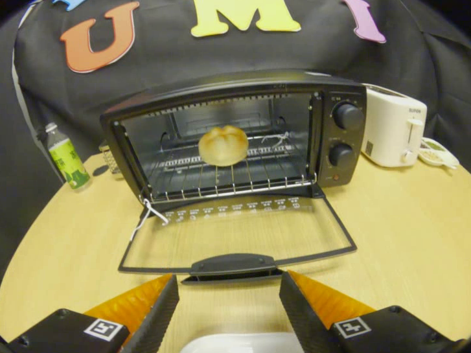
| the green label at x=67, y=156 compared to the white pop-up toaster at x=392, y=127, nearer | The white pop-up toaster. |
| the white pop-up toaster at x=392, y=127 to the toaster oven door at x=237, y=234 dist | 0.338 m. |
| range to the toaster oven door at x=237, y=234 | 0.270 m. |
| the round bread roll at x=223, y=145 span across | 0.066 m. |
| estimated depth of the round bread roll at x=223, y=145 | 0.263 m. |
